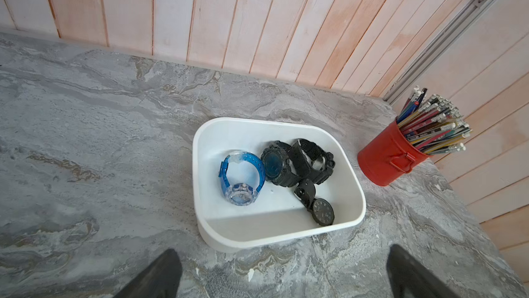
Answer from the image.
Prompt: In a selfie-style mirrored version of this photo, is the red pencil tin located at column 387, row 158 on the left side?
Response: yes

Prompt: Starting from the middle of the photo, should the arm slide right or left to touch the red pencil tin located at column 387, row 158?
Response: right

